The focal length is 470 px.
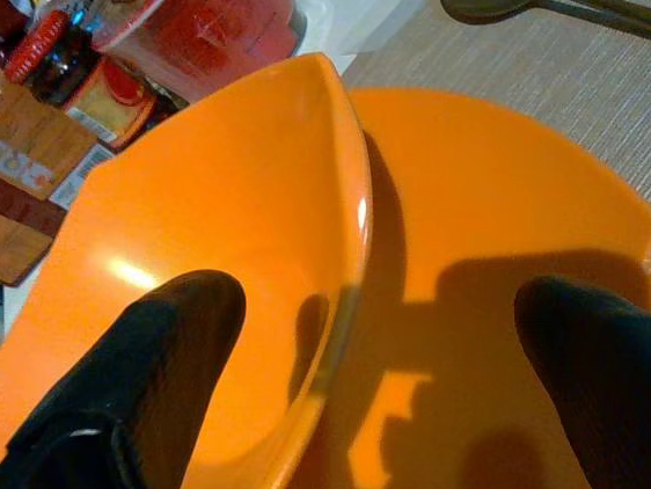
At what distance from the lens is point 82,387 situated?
62mm

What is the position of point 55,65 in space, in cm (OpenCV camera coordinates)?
(-17.7, -11.7, 31.5)

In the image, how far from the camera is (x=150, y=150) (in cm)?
20.9

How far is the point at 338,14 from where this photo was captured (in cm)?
29.5

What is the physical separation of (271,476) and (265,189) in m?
0.12

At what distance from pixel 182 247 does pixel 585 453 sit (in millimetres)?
179

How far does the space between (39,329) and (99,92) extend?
7.54 inches

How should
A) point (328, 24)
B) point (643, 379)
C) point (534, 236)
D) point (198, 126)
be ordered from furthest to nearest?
point (328, 24) > point (198, 126) > point (534, 236) > point (643, 379)

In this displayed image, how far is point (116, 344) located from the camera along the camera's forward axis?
0.227 feet

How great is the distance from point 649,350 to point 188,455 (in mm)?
74

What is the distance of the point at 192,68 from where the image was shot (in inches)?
11.31

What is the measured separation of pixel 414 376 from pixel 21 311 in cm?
17.4

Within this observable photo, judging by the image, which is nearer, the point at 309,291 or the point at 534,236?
the point at 534,236

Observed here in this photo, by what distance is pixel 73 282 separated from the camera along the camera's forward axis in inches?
8.48

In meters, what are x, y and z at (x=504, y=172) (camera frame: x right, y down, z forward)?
(0.054, -0.022, 0.140)

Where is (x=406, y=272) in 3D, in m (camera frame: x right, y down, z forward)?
(0.026, 0.009, 0.151)

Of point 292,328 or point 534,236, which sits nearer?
point 534,236

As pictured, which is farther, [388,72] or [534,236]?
[388,72]

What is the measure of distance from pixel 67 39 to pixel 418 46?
0.24 metres

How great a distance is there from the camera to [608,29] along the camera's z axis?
15.8 centimetres

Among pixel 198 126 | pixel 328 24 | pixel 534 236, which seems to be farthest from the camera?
pixel 328 24

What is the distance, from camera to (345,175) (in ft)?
0.35

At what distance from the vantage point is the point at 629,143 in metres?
0.14
